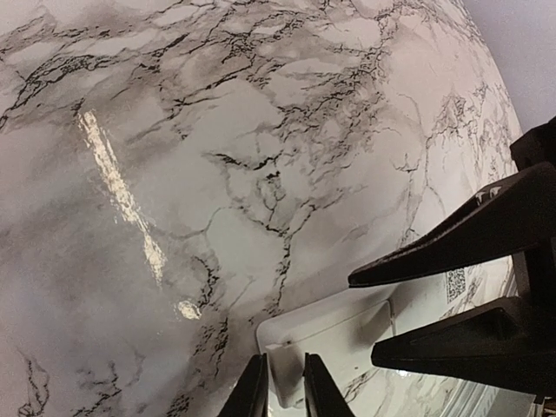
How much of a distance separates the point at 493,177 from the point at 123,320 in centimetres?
35.9

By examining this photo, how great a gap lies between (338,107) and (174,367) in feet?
0.48

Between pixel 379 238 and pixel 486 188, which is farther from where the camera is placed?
pixel 379 238

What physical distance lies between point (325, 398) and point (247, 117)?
4.27 inches

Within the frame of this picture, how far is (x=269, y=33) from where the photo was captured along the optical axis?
0.13 m

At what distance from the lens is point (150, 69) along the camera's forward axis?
10.1cm

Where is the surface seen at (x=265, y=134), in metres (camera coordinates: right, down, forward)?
(-0.008, -0.035, 0.125)

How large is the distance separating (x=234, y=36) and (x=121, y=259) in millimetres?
111

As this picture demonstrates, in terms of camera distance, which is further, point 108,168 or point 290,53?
point 290,53

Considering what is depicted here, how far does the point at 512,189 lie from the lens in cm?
6.5

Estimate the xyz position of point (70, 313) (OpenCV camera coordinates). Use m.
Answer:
(-0.072, 0.033, 0.078)

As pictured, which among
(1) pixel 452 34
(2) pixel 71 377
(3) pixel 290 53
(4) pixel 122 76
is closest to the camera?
(2) pixel 71 377

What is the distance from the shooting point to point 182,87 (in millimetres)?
107

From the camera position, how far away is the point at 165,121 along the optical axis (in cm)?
10.3

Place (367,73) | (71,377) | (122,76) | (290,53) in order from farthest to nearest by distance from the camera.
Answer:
(367,73)
(290,53)
(122,76)
(71,377)

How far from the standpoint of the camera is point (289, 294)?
0.12 m

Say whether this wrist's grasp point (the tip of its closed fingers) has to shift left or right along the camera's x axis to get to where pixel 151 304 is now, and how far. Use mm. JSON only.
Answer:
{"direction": "left", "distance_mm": 48}

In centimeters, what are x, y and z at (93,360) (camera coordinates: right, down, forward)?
(-6.6, 5.1, 7.9)

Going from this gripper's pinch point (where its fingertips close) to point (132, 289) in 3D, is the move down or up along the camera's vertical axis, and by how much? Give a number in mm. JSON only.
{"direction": "up", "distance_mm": 27}

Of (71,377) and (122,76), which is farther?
(122,76)

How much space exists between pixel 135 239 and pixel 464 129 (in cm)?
29.0

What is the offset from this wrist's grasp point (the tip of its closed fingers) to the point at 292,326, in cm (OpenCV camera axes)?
(0.2, -1.3, 0.8)

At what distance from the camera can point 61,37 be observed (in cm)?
8.0

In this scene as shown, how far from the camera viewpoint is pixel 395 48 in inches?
7.72

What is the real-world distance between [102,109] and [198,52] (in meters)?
0.05

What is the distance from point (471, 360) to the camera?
74 millimetres

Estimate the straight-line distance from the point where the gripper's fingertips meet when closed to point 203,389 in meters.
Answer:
0.04
